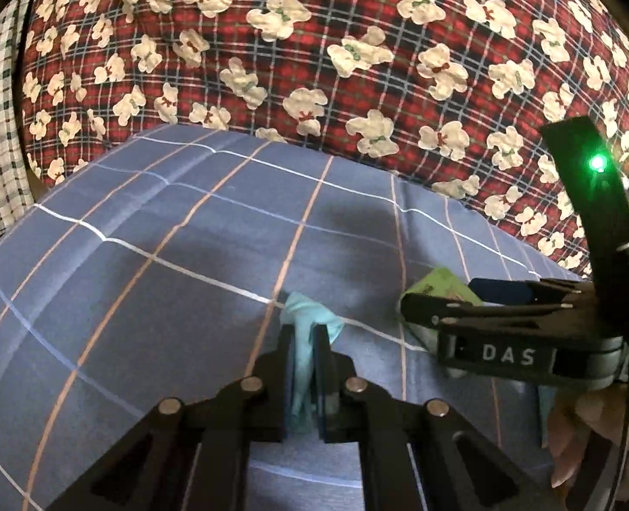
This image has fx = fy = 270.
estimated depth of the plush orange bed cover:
Plush orange bed cover not visible.
farther object (point (283, 130) | the green pack):
Point (283, 130).
point (266, 46) minus the blue checked table cover @ (161, 248) depth:
0.086 metres.
